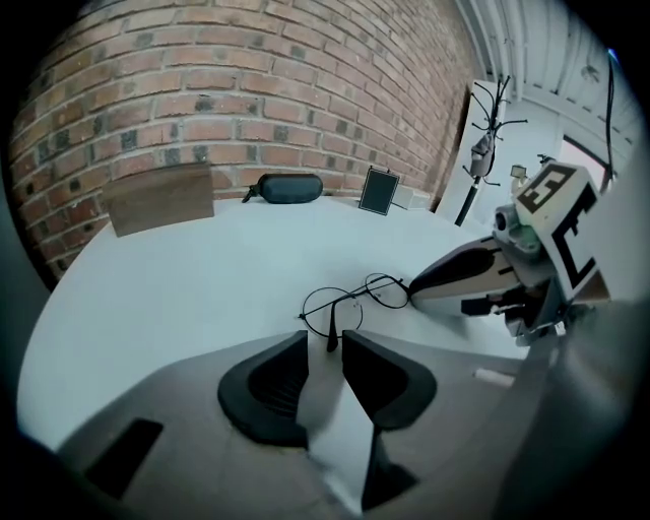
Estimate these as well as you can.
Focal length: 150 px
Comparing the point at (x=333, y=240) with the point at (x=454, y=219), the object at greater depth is the point at (x=454, y=219).
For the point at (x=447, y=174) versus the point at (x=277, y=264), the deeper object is the point at (x=447, y=174).
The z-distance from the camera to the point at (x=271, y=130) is 30.6cm.
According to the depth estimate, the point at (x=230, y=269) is 15.9cm from the camera.
